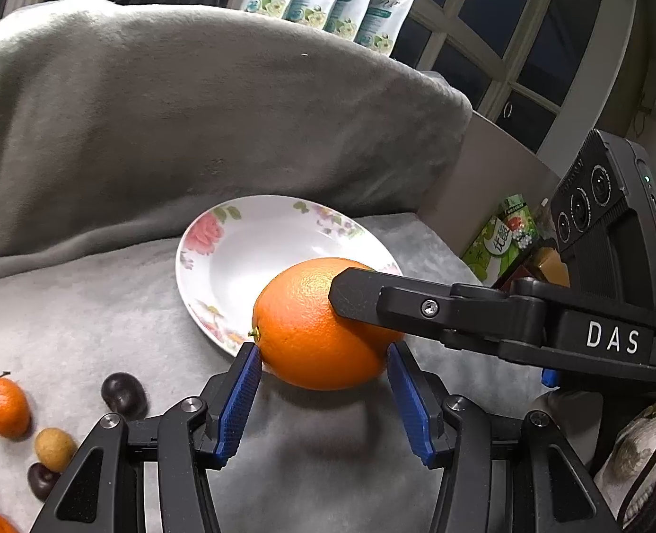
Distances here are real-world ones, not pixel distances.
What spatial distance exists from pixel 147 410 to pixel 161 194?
17.0 cm

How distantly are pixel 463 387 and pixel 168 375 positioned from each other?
0.723ft

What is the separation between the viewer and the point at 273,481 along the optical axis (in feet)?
0.405

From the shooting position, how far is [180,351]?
0.536 feet

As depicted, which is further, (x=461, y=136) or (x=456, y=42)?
(x=456, y=42)

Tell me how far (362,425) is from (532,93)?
198.0 cm

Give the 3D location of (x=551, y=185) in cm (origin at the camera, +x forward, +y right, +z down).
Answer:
(73.3, 74.9, -27.6)

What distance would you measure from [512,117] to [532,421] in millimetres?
1993

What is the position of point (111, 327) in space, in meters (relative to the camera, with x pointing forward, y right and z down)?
(0.152, -0.145, 0.040)

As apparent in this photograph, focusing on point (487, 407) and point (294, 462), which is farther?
point (487, 407)

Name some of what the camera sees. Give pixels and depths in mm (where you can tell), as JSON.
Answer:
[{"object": "tan fruit", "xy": [55, 448]}, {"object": "blanket-covered backrest", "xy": [165, 115], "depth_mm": 160}, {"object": "large orange", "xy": [316, 325], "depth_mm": 113}]

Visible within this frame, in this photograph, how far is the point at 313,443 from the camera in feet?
0.483

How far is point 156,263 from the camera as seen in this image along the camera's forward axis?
0.670 feet

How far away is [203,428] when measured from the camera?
67 mm

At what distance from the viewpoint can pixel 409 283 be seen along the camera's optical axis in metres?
0.095

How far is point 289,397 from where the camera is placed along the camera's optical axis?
166mm

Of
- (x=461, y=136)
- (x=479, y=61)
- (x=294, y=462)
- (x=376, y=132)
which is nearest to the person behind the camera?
(x=294, y=462)

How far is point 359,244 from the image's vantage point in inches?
10.55
